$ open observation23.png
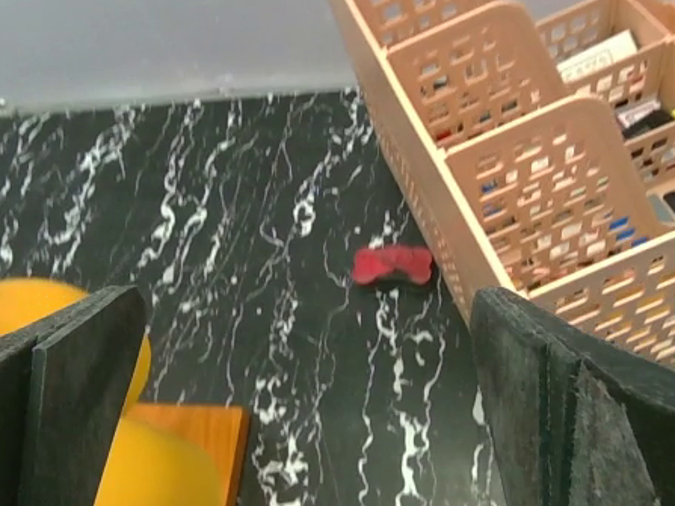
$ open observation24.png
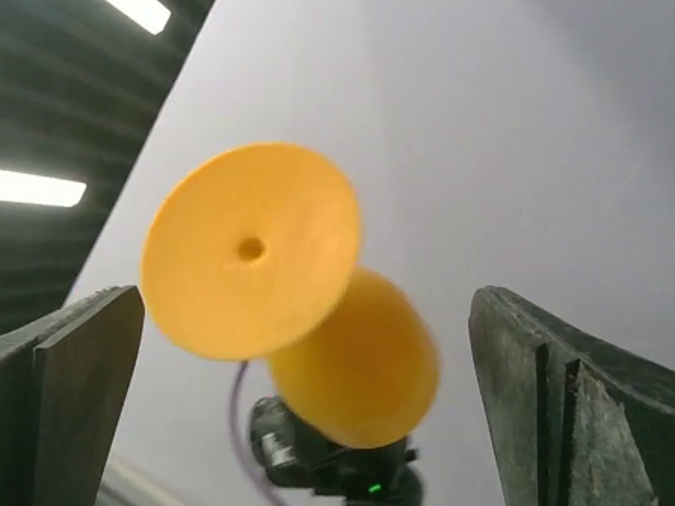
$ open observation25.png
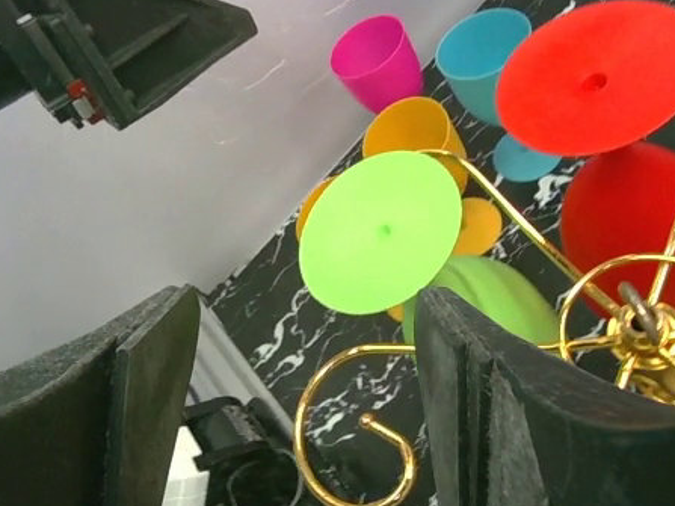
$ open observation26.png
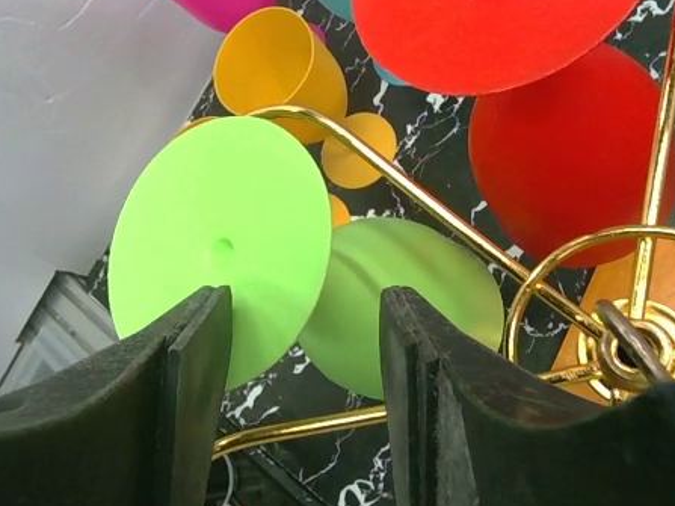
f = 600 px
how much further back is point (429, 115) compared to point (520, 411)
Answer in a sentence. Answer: Seen from the camera, point (429, 115) lies further off than point (520, 411) by about 45 cm.
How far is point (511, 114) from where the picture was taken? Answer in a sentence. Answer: The camera's distance to point (511, 114) comes out to 21 cm.
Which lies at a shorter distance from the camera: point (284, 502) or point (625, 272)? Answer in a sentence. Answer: Between point (625, 272) and point (284, 502), the nearer to the camera turns out to be point (625, 272).
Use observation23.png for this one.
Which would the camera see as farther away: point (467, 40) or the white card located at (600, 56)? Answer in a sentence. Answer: Of point (467, 40) and the white card located at (600, 56), the more remote from the camera is the white card located at (600, 56).
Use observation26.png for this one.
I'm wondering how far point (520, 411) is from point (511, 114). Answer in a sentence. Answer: Going straight from point (511, 114) to point (520, 411) covers 16 cm.
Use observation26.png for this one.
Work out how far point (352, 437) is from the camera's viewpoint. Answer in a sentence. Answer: The camera's distance to point (352, 437) comes out to 48 cm.
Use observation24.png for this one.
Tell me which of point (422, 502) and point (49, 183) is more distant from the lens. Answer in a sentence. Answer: When point (422, 502) and point (49, 183) are compared by camera distance, the farther is point (49, 183).
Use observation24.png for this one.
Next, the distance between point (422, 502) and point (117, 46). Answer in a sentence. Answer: distance from point (422, 502) to point (117, 46) is roughly 249 cm
